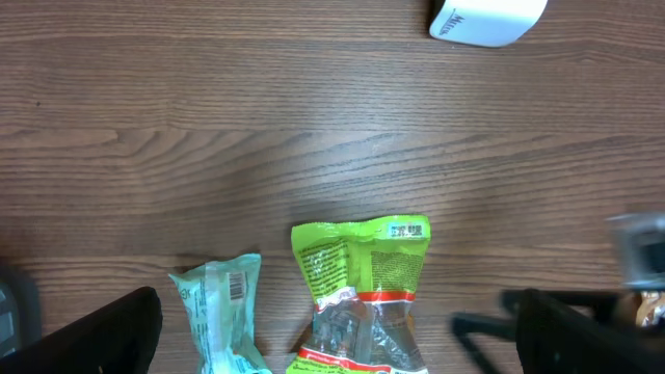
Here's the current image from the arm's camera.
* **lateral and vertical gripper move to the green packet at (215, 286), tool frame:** left by 10.8 cm, down by 14.5 cm
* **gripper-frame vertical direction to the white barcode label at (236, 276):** down
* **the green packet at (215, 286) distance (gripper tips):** 24.6 cm
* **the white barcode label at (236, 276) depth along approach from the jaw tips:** 17.8 cm
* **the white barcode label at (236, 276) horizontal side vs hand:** left
